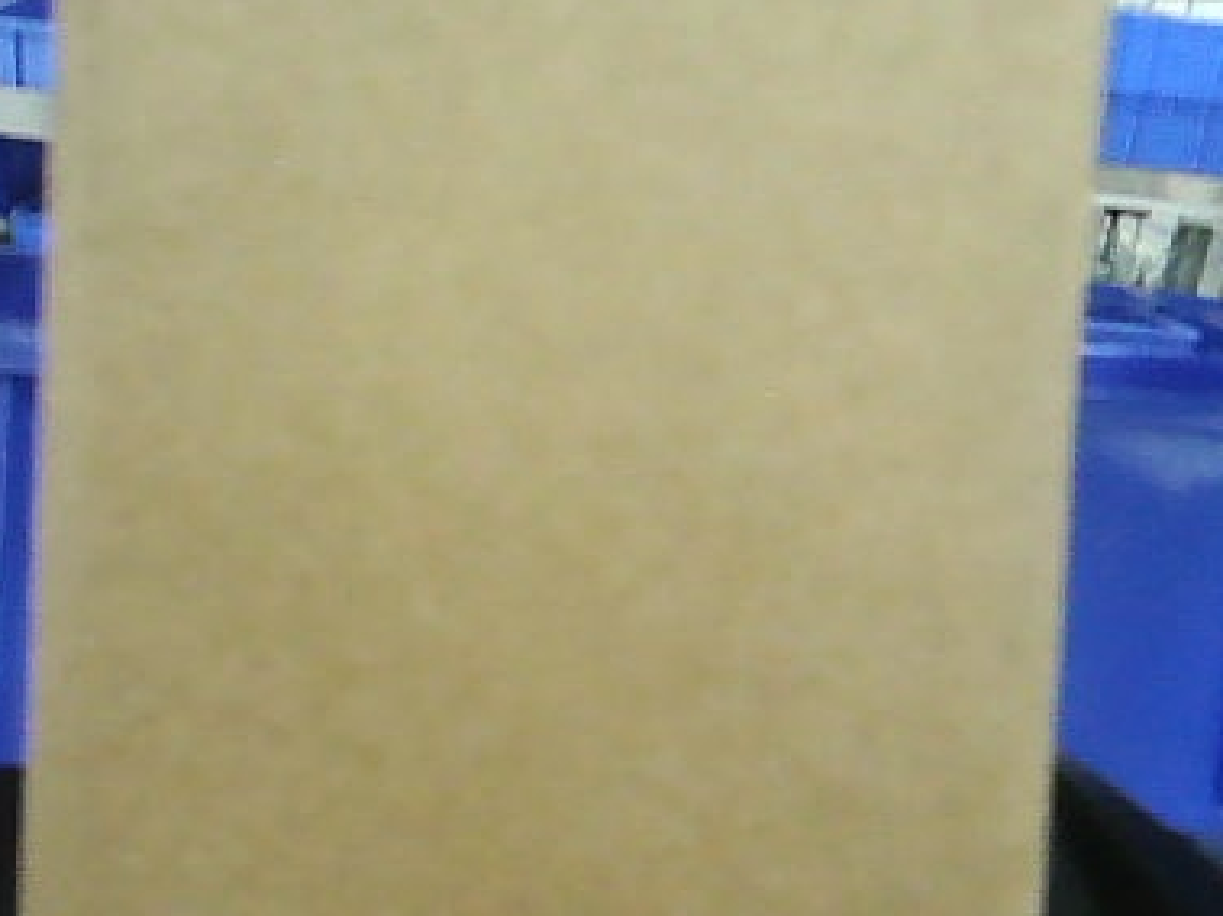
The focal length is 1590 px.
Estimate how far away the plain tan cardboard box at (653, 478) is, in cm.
7.9
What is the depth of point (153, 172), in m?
0.077
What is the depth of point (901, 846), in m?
0.079
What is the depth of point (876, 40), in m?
0.075
